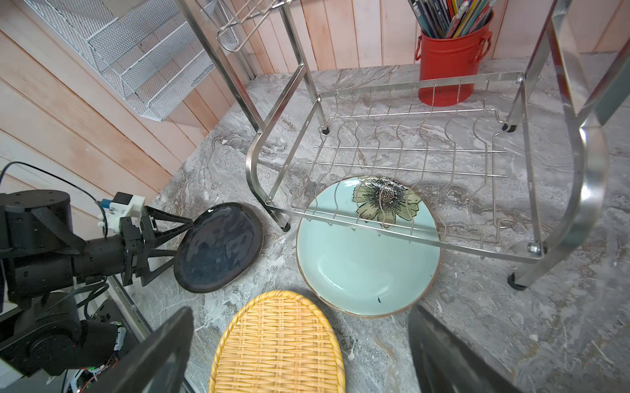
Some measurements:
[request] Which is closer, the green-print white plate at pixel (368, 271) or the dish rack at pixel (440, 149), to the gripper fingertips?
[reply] The green-print white plate.
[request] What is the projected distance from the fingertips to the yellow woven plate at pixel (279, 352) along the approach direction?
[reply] About 4.2 inches.
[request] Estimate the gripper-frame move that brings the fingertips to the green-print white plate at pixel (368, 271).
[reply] Right by 3.8 inches, down by 5.3 inches and forward by 6.2 inches.
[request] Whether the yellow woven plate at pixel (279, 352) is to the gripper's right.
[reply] No.
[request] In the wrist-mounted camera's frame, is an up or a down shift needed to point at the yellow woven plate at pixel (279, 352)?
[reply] Down.
